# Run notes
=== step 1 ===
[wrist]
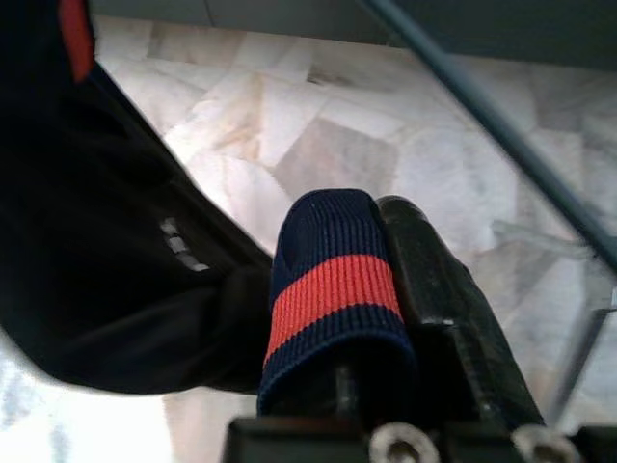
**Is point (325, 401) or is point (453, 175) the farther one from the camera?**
point (453, 175)

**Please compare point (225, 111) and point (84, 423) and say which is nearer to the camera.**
point (84, 423)

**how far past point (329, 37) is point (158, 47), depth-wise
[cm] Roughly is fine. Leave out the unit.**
34

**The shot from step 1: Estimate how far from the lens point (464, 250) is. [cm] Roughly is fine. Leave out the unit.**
78

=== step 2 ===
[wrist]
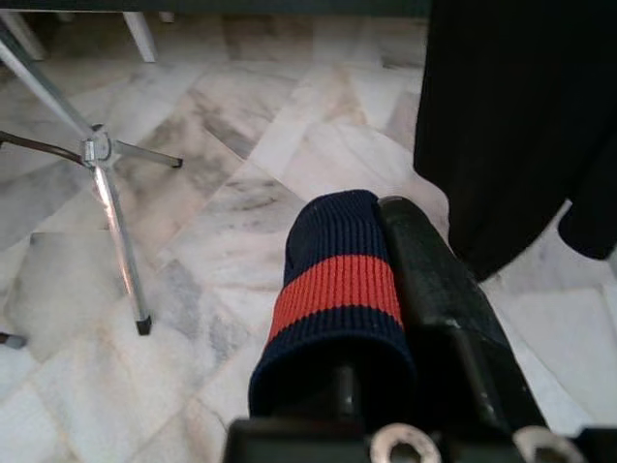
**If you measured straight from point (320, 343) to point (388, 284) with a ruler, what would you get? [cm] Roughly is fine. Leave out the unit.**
2

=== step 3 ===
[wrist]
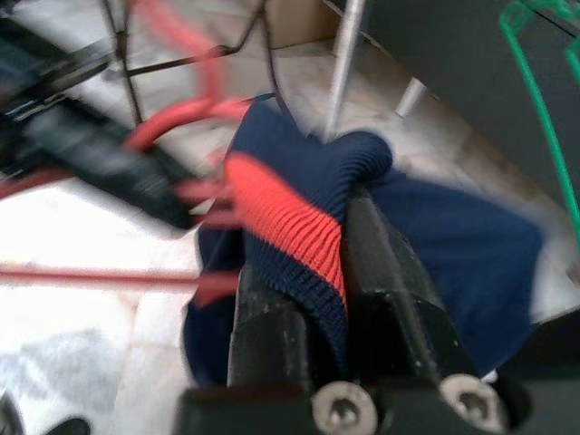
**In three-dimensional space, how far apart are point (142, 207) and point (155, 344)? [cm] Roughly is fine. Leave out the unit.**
75

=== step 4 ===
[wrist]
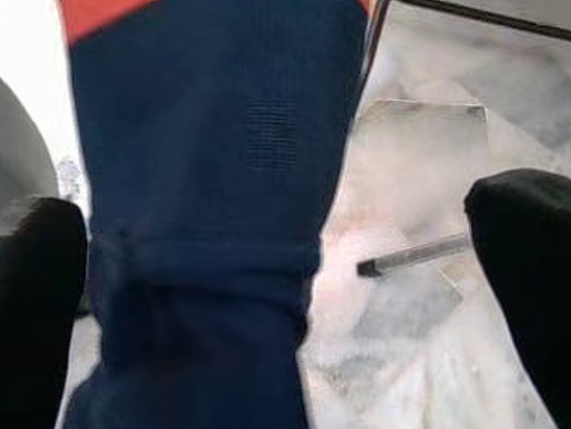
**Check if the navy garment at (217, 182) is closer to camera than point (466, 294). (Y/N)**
Y.

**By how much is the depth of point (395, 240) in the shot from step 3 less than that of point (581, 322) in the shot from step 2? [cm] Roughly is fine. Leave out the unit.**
71

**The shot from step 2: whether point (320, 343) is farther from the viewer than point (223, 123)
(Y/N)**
N.

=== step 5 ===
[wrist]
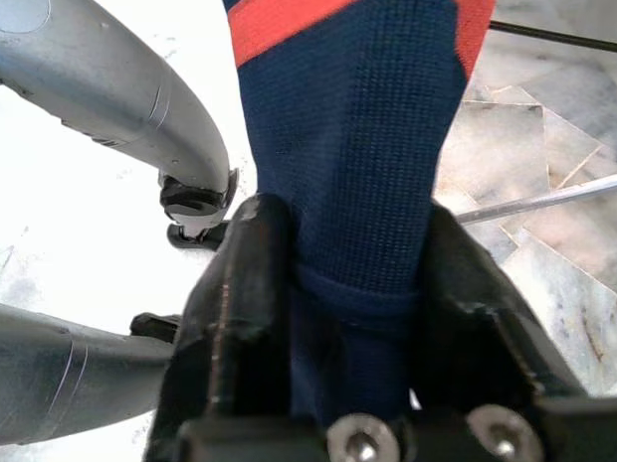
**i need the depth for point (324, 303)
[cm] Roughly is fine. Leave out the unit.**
7

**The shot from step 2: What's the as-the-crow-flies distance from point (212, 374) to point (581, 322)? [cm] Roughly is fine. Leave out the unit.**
74

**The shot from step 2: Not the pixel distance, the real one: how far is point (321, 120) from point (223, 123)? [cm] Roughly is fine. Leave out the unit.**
28

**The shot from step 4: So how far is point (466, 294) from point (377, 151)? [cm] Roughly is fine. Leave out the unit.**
27

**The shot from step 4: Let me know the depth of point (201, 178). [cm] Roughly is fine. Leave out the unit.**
11

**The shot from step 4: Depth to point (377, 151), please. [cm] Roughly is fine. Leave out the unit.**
101

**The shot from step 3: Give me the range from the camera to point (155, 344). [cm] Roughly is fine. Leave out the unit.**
79

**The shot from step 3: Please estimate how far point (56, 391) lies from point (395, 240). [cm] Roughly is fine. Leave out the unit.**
88

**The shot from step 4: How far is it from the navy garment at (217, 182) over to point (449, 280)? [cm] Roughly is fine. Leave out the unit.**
89

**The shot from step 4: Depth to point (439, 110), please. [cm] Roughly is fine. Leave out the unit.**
106

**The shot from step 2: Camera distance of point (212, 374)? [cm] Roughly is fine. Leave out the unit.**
74

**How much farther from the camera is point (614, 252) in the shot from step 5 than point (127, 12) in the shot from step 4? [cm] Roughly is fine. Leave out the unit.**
72

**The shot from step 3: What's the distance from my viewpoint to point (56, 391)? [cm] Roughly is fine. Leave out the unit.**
72

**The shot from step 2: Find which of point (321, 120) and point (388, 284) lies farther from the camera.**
point (321, 120)

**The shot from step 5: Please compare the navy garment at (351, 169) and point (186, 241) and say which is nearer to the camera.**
navy garment at (351, 169)

